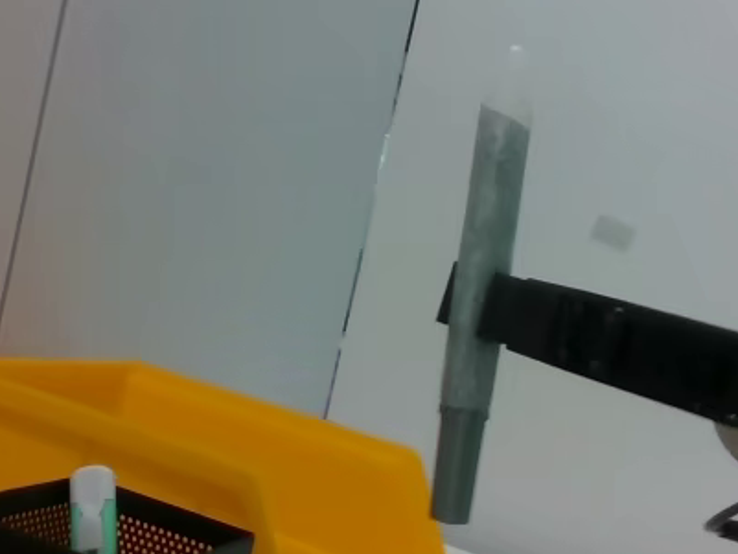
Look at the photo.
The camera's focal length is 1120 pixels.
Pixel [126, 529] has a depth from the camera of 15.0in.
The estimated depth of pixel [569, 144] from the camera is 34.4in.
From the viewpoint of this photo, pixel [80, 242] is 24.2in away.
The range from the camera to pixel [74, 124] is 23.4in.
Of pixel [138, 534] and pixel [656, 503], the camera is farther from pixel [656, 503].
The range from the camera to pixel [295, 150] is 31.6in.
